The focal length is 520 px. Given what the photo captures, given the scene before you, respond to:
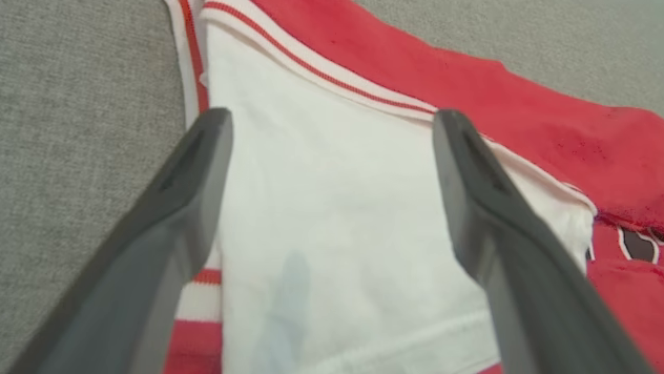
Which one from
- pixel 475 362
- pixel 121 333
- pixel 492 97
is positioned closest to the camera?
pixel 121 333

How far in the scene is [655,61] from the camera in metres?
0.404

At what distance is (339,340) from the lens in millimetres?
164

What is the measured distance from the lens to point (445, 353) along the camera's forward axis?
0.590 feet

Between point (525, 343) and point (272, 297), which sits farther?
point (272, 297)

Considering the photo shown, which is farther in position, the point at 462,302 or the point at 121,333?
the point at 462,302

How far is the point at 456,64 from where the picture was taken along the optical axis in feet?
0.801

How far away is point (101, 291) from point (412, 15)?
8.75 inches

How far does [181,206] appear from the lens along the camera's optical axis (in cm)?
8.4

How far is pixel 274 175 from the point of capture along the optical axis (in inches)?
6.73

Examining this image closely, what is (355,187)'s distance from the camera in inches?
7.30

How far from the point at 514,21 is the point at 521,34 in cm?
1.1

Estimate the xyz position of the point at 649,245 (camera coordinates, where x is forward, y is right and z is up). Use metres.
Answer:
(0.265, 0.159, -0.029)

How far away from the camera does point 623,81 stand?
0.349 meters

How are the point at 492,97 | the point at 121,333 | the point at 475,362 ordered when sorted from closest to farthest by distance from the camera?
the point at 121,333 → the point at 475,362 → the point at 492,97

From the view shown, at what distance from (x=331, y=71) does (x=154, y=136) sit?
7.5 centimetres

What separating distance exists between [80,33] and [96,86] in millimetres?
20

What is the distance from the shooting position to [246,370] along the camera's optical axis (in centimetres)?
14.5

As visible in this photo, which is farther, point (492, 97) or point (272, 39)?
point (492, 97)

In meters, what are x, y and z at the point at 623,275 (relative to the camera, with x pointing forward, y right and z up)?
(0.249, 0.135, -0.041)

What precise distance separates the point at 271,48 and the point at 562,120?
0.163m

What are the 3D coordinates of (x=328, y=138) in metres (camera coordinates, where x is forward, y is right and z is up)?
(0.187, -0.001, 0.018)

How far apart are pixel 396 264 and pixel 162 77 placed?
10.2 cm
